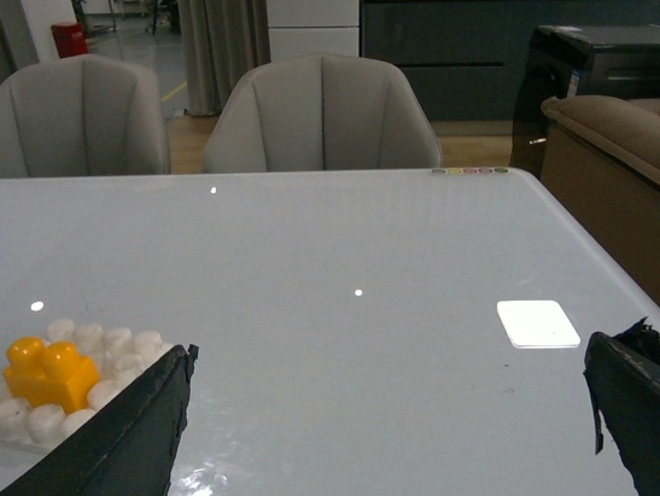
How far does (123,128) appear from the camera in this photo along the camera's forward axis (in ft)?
3.324

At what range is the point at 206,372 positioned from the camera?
1.489 feet

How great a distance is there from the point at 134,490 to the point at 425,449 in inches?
13.49

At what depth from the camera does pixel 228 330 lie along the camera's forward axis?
20.04 inches

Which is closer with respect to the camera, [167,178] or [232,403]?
[232,403]

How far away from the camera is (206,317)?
1.726 feet

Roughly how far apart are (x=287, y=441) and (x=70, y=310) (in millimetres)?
314

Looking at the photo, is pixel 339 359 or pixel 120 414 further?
pixel 339 359

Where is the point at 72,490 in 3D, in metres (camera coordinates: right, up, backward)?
(-0.034, -0.032, -0.063)

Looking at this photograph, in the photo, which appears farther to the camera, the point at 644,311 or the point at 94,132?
the point at 94,132

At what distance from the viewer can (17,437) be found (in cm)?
39.0

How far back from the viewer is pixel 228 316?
20.78 inches

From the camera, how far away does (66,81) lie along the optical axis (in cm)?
103.3

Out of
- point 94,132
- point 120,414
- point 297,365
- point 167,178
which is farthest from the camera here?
point 94,132

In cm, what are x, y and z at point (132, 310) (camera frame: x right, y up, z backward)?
(-22.3, -7.1, -54.0)

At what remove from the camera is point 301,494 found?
0.350 m

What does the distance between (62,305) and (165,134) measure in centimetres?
53.6

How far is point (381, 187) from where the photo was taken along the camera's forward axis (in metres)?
0.819

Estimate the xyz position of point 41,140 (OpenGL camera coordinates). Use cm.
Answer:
(-64.6, 24.1, -106.2)

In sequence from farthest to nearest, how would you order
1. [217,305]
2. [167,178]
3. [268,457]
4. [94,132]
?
[94,132], [167,178], [217,305], [268,457]

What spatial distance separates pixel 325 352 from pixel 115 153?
0.790 metres

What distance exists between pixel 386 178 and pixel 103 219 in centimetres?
47.2

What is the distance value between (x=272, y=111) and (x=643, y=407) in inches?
37.95
